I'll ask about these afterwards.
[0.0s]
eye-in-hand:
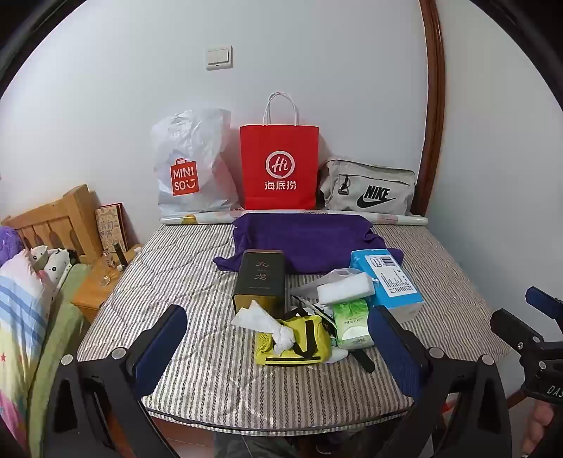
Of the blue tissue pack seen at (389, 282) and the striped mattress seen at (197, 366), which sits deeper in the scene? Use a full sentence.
Of the blue tissue pack seen at (389, 282) and the striped mattress seen at (197, 366), the more remote from the camera is the blue tissue pack.
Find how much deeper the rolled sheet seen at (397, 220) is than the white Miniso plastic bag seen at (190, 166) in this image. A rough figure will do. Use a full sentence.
The front-to-back separation from the white Miniso plastic bag seen at (190, 166) back to the rolled sheet seen at (397, 220) is 0.10 m.
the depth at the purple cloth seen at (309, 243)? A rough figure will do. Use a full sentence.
Measured from the camera, the purple cloth seen at (309, 243) is 0.53 m away.
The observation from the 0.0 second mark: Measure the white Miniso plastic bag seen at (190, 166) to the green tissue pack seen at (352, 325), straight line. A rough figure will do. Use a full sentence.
A straight line from the white Miniso plastic bag seen at (190, 166) to the green tissue pack seen at (352, 325) would be 0.54 m long.
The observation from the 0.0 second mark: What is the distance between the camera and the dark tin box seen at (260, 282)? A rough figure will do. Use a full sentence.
As far as I can tell, the dark tin box seen at (260, 282) is 0.33 m from the camera.
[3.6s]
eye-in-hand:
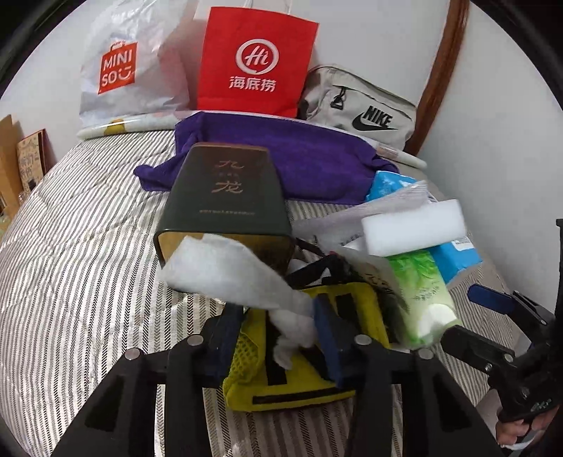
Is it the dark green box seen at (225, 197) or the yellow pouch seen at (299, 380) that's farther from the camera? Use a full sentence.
Comparing the dark green box seen at (225, 197) with the yellow pouch seen at (299, 380), the object at greater depth is the dark green box.
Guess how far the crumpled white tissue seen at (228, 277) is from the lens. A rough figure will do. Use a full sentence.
The crumpled white tissue seen at (228, 277) appears at a camera distance of 0.09 m.
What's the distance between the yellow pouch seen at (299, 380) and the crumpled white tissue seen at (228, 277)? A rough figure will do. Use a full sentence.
A straight line from the yellow pouch seen at (299, 380) to the crumpled white tissue seen at (228, 277) would be 0.07 m long.
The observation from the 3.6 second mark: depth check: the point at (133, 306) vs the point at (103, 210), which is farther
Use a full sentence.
Ranking the point at (133, 306) and the point at (103, 210) by depth, the farther comes out as the point at (103, 210).
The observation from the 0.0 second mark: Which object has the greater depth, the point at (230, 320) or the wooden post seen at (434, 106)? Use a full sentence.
In terms of distance to the camera, between the point at (230, 320) and the wooden post seen at (434, 106) the larger belongs to the wooden post seen at (434, 106).
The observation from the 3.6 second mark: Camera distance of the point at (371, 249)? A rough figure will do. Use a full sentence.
The picture puts the point at (371, 249) at a depth of 0.13 m.
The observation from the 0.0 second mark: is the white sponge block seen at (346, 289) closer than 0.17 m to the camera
No
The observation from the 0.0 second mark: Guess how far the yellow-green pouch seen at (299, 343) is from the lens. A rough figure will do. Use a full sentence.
The distance between the camera and the yellow-green pouch seen at (299, 343) comes out to 0.28 m.
